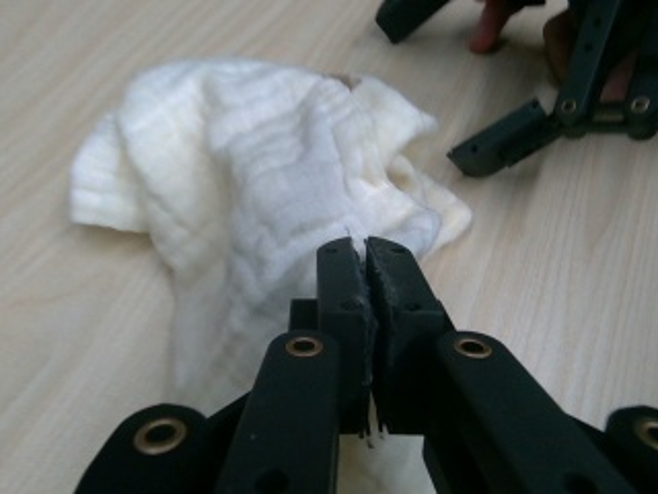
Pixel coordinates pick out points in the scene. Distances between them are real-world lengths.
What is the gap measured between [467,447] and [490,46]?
9.83 inches

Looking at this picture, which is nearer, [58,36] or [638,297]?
[638,297]

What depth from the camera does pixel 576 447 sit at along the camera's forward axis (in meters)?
0.051

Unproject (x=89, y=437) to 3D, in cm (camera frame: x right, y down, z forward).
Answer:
(-7.4, 5.9, 13.5)

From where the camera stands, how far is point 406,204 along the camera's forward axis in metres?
0.156

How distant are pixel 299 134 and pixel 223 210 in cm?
3.9

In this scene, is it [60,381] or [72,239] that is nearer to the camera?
[60,381]

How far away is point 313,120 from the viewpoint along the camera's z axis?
0.518 ft

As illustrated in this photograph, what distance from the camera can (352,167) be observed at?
5.81 inches

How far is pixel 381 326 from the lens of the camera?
0.085 metres

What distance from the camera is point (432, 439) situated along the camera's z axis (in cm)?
7.6

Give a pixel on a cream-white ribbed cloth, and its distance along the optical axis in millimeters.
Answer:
(256, 194), 137 millimeters

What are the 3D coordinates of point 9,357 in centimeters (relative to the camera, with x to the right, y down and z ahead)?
(-10.5, 3.6, 14.3)

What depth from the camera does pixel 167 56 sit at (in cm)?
22.2

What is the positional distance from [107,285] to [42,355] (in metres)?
0.030

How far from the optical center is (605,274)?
0.191 metres

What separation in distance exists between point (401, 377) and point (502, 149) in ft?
0.440

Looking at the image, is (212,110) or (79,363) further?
(212,110)
